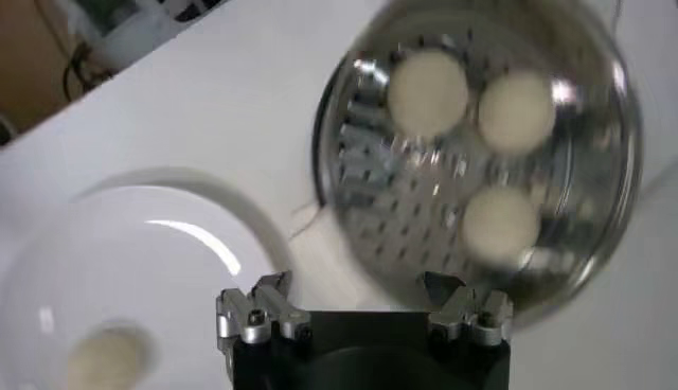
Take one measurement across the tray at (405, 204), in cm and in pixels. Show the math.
True size: about 29.1 cm
Opposite edges: (315, 162), (640, 162)
Size in pixels = 640 - 315 = 325 px
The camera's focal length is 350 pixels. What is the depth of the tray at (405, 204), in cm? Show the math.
Depth = focal length * true size / size in pixels = 350 * 29.1 / 325 = 31.3 cm
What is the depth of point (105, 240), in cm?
41.4
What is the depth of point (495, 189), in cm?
34.1
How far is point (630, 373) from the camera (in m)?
0.56
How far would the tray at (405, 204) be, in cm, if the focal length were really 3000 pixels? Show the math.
Depth = focal length * true size / size in pixels = 3000 * 29.1 / 325 = 268.6 cm
